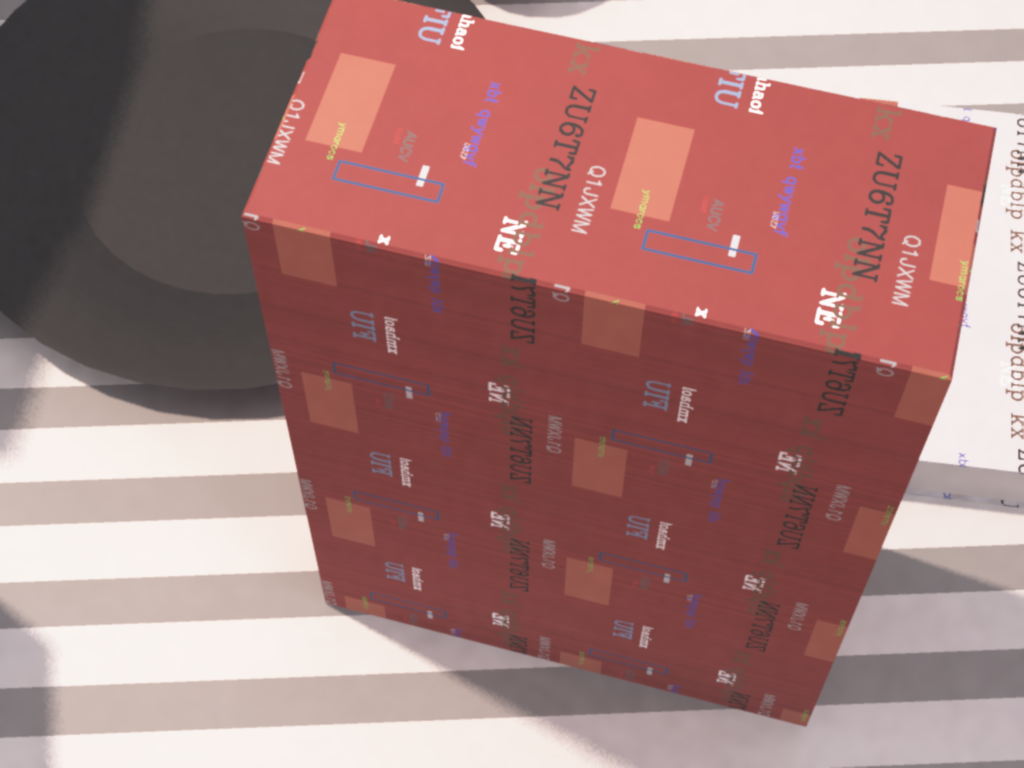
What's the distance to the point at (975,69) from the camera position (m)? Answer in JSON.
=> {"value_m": 0.670}
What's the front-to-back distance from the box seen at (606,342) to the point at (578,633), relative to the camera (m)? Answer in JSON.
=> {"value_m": 0.141}
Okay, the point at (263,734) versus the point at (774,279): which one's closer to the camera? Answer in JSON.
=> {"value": "point at (774,279)"}
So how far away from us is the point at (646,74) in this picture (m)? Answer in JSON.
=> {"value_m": 0.404}
